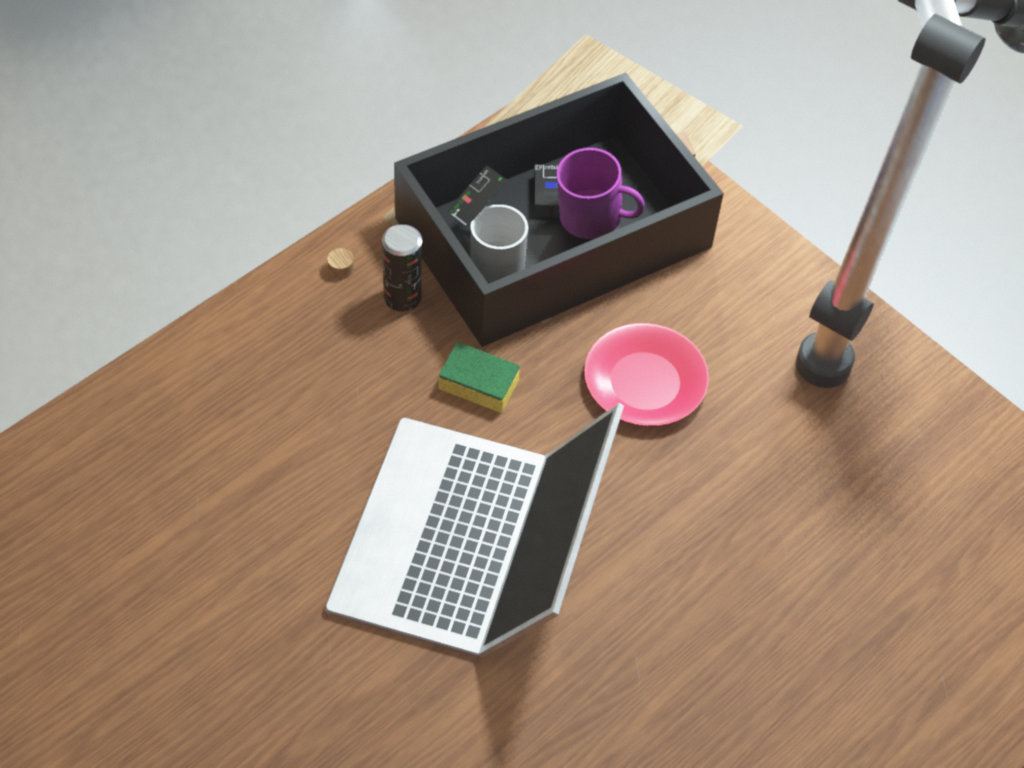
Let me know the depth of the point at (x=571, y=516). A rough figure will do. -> 2.1 meters
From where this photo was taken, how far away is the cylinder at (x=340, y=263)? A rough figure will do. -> 2.5 meters
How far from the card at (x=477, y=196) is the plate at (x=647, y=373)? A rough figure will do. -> 0.3 meters
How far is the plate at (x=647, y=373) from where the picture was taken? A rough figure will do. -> 2.4 meters
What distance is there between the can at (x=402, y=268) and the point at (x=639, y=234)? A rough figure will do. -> 0.3 meters
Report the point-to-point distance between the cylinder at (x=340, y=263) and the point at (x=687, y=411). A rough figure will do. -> 0.5 meters
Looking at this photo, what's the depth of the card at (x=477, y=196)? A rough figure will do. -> 2.5 meters
